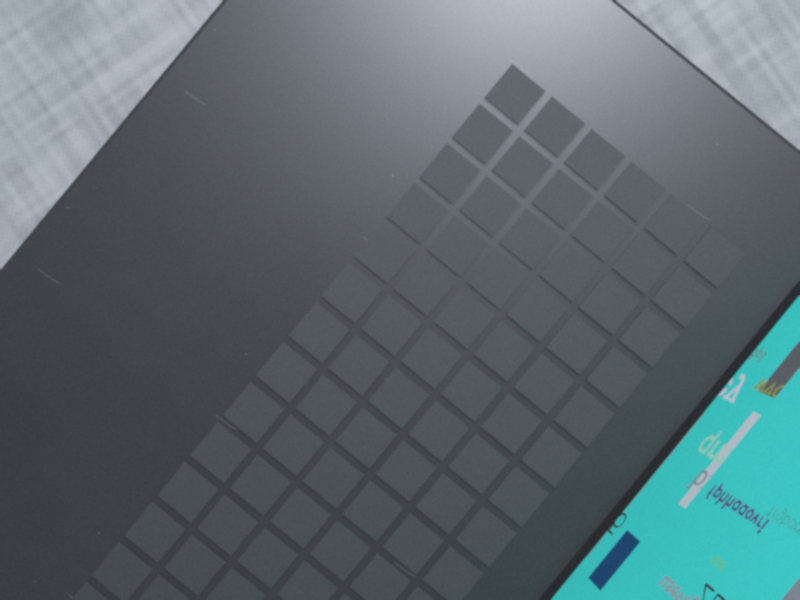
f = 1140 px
Any idea how far the surface at (x=403, y=453) is from the surface at (x=739, y=411)?
Approximately 5 inches.
What's the camera's distance to the surface at (x=633, y=157)?
Approximately 17 inches.
depth of the surface at (x=252, y=338)
Approximately 17 inches.
How far away does the surface at (x=67, y=256) sit from the point where this was shot?
Approximately 17 inches.
how far the surface at (x=67, y=256) from the surface at (x=530, y=531)
Approximately 8 inches.
Say whether the surface at (x=312, y=308) is located less than 20 inches from the camera that shot this.
Yep.
